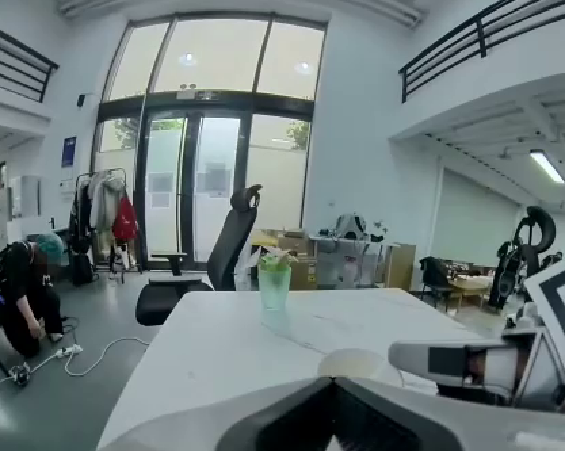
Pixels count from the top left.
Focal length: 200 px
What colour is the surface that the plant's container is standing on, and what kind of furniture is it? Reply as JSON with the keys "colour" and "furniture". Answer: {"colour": "white", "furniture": "table"}
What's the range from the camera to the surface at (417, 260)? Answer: 10.0 feet from the camera.
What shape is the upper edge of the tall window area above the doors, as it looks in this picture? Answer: Gently curved, like a shallow arch
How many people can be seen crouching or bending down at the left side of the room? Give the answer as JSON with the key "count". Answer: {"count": 1}
